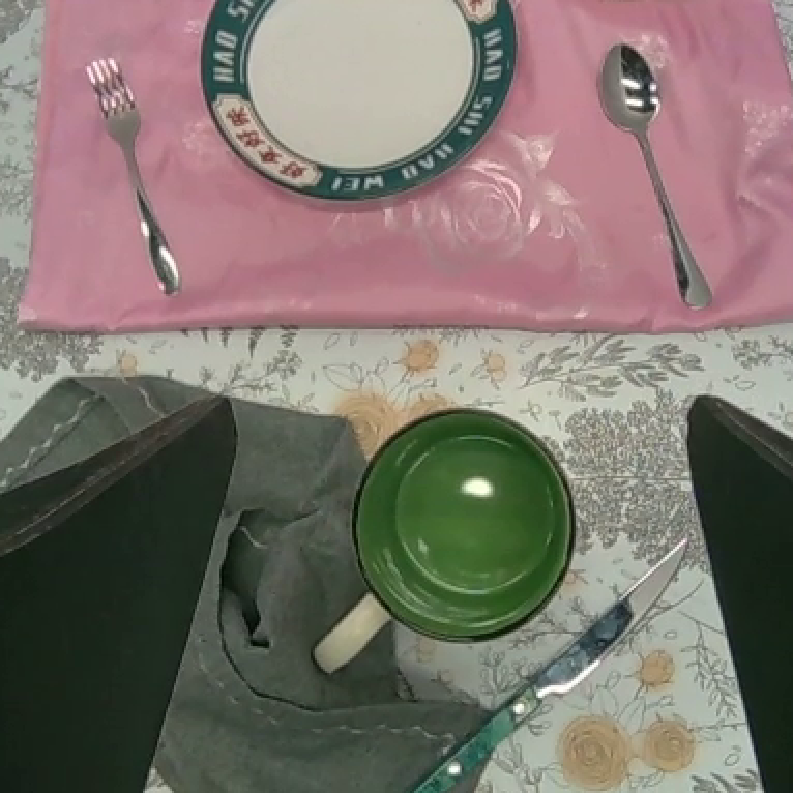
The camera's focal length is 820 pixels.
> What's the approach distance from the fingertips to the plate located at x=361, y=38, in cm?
Roughly 39.3 cm.
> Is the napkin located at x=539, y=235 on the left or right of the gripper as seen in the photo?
Right.
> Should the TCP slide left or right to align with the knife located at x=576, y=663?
Right.
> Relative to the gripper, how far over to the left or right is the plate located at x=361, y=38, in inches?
2.7 in left.
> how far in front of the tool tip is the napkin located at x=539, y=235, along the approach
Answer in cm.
Roughly 27.5 cm.
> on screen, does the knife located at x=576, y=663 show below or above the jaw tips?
Below.
